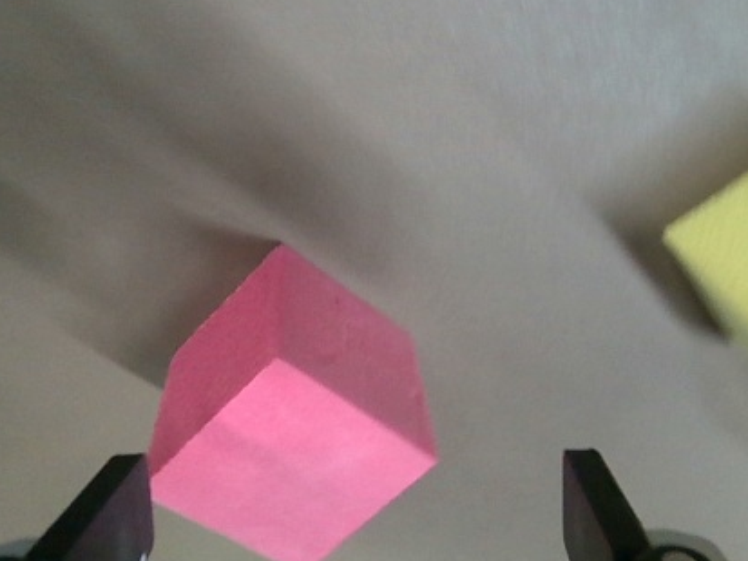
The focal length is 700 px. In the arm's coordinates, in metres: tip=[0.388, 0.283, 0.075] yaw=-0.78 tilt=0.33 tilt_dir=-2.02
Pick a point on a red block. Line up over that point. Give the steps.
Red block: pixel (294, 427)
Going straight down, the gripper lands at: (351, 377)
Gap right in the image ≈ -0.016 m
Gap up in the image ≈ -0.007 m
Image right, in the arm's axes = (cos(yaw), sin(yaw)) = (cos(-0.78), sin(-0.78)) = (0.711, -0.703)
Image up, in the arm's axes = (-sin(yaw), cos(yaw)) = (0.703, 0.711)
Move = gap right · image right + gap up · image up = -0.016 · (0.711, -0.703) + (-0.007) · (0.703, 0.711) = (-0.016, 0.006) m
Goal = tip + move = (0.388, 0.283) + (-0.016, 0.006) = (0.372, 0.289) m
Distance to move = √((-0.016)² + 0.006²) = 0.017 m
Lined up to begin with (within 0.02 m)? 0.017 < 0.02, so yes
